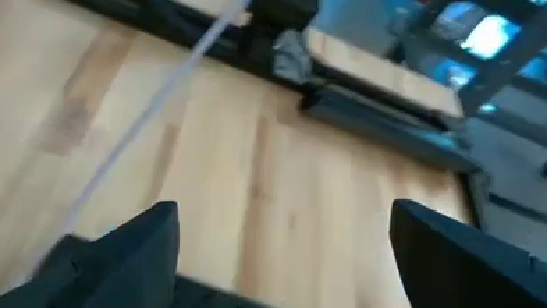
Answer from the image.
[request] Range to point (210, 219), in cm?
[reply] ~47.8 centimetres
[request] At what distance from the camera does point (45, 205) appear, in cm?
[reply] ~41.2 centimetres
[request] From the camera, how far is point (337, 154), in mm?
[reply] ~624 millimetres
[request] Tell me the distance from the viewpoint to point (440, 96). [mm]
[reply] ~843 millimetres
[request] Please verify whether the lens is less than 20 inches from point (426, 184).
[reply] no
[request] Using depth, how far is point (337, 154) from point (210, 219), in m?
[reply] ~0.223 metres
